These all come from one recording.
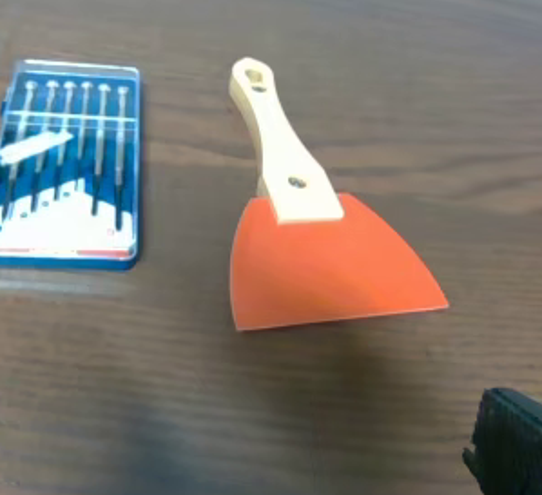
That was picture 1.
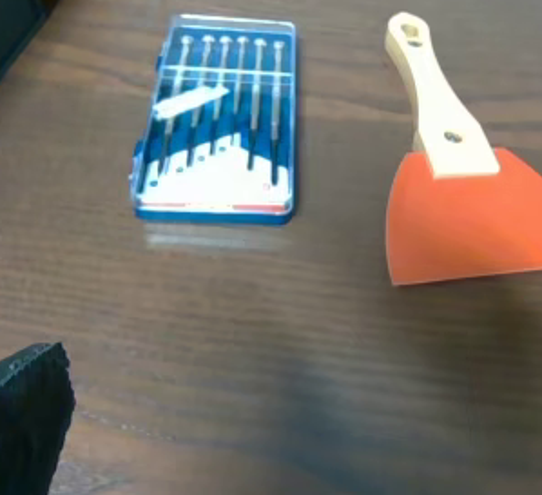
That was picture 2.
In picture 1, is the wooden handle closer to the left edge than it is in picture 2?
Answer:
Yes.
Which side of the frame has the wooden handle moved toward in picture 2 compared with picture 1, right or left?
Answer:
Right.
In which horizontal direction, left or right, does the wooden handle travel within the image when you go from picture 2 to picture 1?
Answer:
Left.
